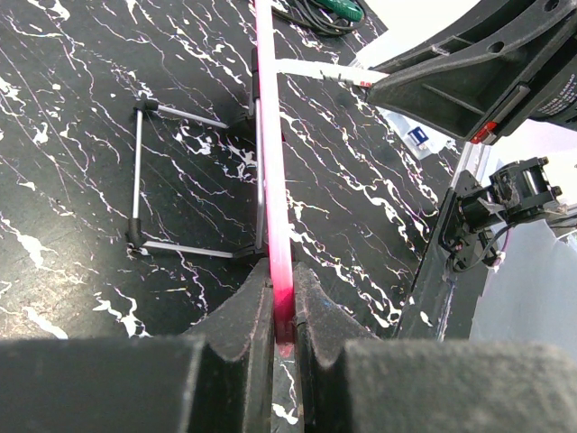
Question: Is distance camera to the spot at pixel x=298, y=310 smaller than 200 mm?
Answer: yes

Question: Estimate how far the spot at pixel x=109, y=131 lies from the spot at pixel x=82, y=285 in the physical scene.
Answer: Roughly 149 mm.

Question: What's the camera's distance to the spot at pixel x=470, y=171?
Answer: About 732 mm.

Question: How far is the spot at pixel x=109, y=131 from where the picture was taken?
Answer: The camera is 369 mm from the spot at pixel x=109, y=131.

